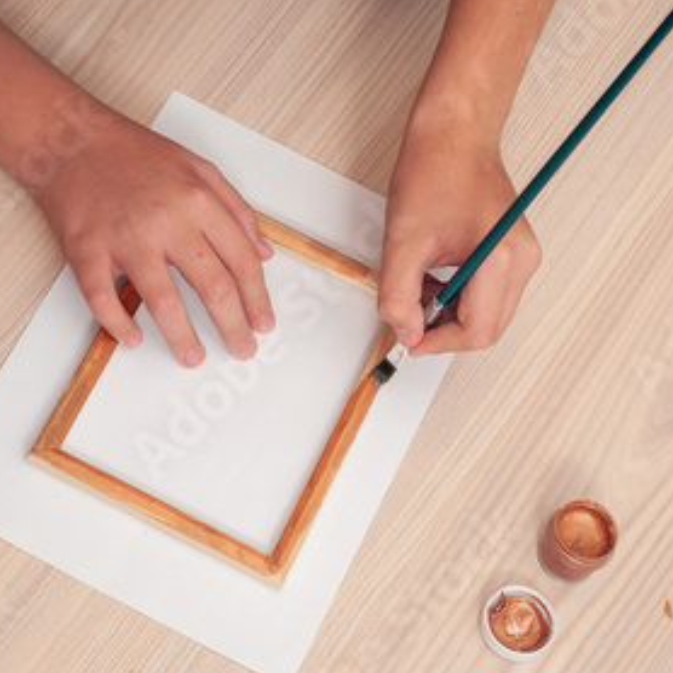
### Is the white paper sheet less than 100 cm away from where the picture was taken?
A) Yes
B) No
A

### How far do you reckon the open jar of bronze paint located at (577,541) is from the wooden picture frame located at (194,524)?
A) 18.5 cm
B) 13.1 cm
A

### Give the depth of the wooden picture frame relative to the camera.
A) 66.1 cm
B) 30.7 cm
C) 6.6 cm
D) 14.3 cm
A

